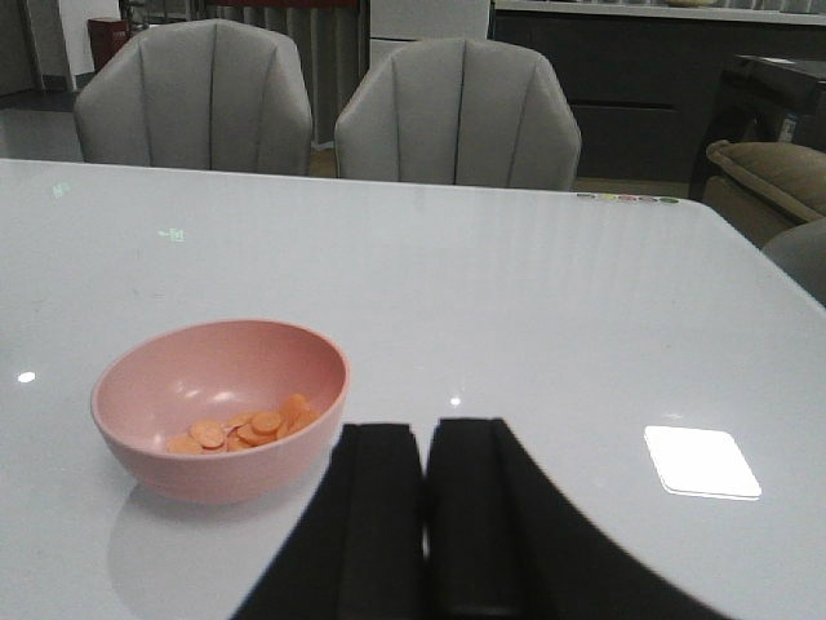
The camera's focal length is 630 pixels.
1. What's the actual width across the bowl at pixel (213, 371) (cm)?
I'd put it at 12.3 cm.
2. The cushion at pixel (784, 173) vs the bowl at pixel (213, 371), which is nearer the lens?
The bowl, by the look of it.
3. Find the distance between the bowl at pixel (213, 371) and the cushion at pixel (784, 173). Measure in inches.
Close to 53.9 in.
